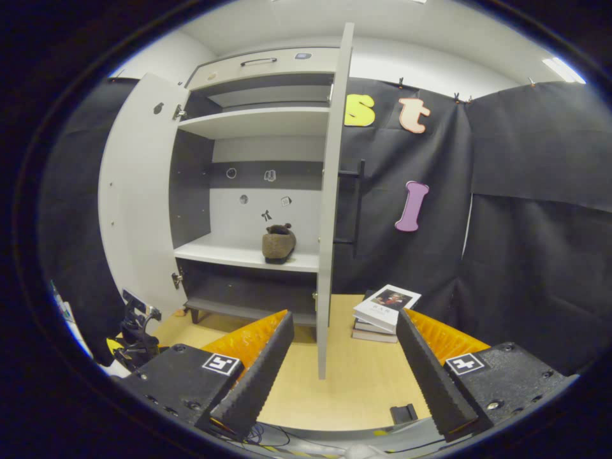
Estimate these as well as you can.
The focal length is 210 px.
(1) the depth at the spot at column 406, row 368?
Solution: About 0.431 m from the camera.
(2) How far is the spot at column 406, row 368 to the spot at column 304, row 348?
Solution: Around 0.337 m.
(3) Compare the depth of the spot at column 304, row 348 and the spot at column 276, row 159; which is closer to the camera?
Solution: Pretty sure it's the spot at column 304, row 348.
(4) Tell me the distance from the viewpoint to the spot at column 187, row 137.
Solution: Roughly 0.537 m from the viewpoint.
